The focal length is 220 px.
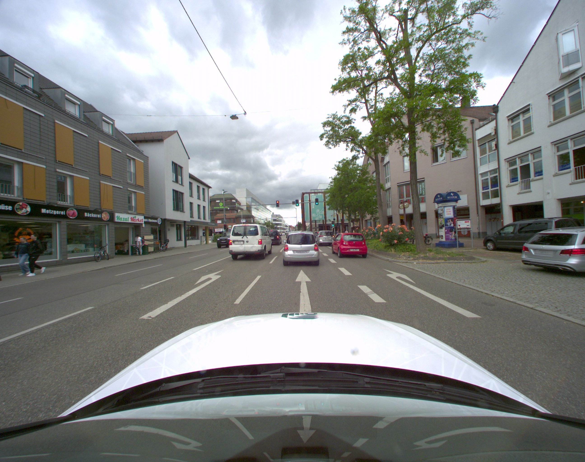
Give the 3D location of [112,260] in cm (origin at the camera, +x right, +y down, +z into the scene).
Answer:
(-1248, 207, 1482)

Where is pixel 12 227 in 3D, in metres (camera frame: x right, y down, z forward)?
(-19.03, -0.14, 14.64)

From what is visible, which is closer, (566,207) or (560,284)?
(560,284)

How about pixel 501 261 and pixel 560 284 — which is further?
pixel 501 261

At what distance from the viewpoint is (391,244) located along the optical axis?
14.3m

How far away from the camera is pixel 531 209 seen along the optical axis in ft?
71.6

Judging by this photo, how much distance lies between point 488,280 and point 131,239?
2340 centimetres

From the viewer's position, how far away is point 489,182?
22.0m

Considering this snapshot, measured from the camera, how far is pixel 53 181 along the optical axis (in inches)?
487

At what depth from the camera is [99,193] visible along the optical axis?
49.9 ft

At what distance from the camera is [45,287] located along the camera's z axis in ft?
23.4

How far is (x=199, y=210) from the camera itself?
37.0 metres

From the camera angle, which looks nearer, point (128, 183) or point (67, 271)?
point (67, 271)

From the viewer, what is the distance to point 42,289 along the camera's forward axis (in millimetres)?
6721

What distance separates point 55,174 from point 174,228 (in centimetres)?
1705

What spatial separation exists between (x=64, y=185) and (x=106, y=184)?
3695 millimetres

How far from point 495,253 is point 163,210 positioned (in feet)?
90.2

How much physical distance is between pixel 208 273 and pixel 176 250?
18.1 metres

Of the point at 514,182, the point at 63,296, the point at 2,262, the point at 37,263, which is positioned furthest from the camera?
the point at 514,182

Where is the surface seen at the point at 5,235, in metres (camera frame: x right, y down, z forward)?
(-19.31, 0.38, 14.52)

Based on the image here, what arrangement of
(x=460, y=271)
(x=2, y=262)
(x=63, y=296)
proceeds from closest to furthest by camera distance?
(x=63, y=296) → (x=460, y=271) → (x=2, y=262)

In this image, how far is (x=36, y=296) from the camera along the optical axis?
5.82 m

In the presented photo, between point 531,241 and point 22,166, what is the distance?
22.8 metres
